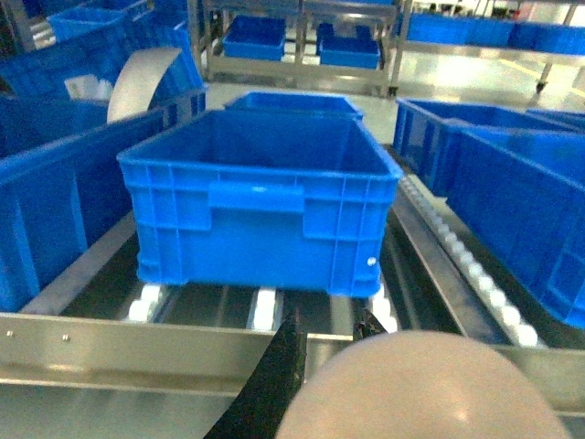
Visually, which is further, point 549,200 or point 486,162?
point 486,162

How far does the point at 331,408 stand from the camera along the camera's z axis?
0.06 metres

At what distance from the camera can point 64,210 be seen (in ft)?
1.49

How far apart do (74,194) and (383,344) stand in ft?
1.64

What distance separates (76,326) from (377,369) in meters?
0.40

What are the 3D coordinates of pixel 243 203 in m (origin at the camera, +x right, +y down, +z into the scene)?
(-0.061, -0.026, 0.393)

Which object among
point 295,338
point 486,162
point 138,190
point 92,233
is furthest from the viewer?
point 486,162

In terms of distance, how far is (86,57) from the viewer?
0.78 m

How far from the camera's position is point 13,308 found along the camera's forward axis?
394 millimetres

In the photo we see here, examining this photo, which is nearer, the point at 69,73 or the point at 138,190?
the point at 138,190

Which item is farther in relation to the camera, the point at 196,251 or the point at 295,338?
the point at 196,251

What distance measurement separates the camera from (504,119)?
1102 millimetres

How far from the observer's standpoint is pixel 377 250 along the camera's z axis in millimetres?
437

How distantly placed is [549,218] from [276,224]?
36.2 centimetres

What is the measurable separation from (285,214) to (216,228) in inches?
3.29

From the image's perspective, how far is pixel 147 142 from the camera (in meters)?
0.47

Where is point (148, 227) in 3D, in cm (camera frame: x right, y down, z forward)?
(-17.9, -0.1, 43.2)

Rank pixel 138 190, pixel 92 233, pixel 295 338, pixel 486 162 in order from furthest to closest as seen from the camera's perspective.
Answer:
pixel 486 162 → pixel 92 233 → pixel 138 190 → pixel 295 338

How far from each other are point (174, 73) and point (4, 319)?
0.76 m

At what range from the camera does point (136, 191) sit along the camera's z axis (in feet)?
1.35

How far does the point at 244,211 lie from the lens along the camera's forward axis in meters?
0.41

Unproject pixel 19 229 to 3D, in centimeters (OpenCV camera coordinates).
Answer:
(-29.3, 0.1, 38.1)

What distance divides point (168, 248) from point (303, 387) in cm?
40.4
